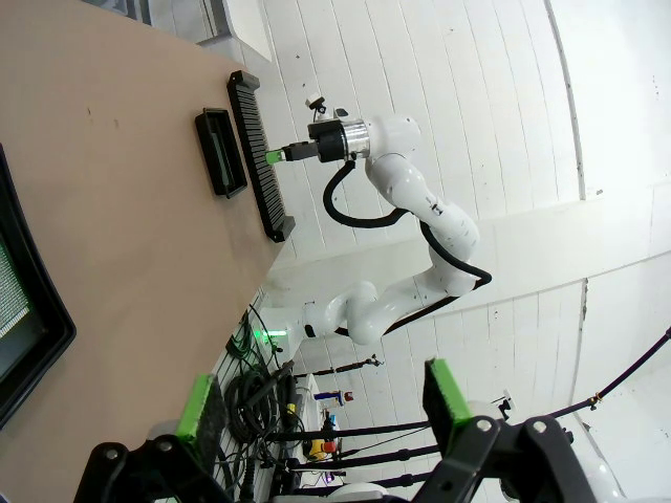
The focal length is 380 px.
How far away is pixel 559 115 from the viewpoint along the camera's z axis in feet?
6.510

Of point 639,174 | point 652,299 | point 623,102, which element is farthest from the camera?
point 652,299

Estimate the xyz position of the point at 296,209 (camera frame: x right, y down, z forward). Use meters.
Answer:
(-0.226, -0.283, 2.259)

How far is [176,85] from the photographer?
622mm

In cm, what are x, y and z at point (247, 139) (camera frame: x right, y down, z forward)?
(-22.6, -30.6, 95.0)

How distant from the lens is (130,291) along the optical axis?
1.378 feet

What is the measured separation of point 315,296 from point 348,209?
56.9 centimetres

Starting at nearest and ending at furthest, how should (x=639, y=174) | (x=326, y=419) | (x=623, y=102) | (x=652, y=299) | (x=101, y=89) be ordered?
(x=101, y=89)
(x=326, y=419)
(x=623, y=102)
(x=639, y=174)
(x=652, y=299)

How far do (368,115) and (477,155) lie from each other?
0.693 metres

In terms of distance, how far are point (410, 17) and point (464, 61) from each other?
41.3 cm

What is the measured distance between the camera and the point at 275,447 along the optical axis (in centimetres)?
101.6

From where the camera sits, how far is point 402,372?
8.559 ft

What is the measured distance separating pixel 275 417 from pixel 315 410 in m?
0.336

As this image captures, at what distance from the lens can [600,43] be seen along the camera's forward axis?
1.793 m

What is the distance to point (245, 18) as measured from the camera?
48.73 inches

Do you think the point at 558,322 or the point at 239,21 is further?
the point at 558,322

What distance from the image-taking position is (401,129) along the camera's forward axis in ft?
2.553

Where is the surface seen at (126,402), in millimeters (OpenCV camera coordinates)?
(-232, 164, 359)

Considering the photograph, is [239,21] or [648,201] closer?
[239,21]

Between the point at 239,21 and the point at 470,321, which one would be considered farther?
the point at 470,321

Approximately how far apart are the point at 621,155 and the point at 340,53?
2.006 m

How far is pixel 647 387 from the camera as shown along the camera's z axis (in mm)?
2652

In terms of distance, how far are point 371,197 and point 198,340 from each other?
1.758 m
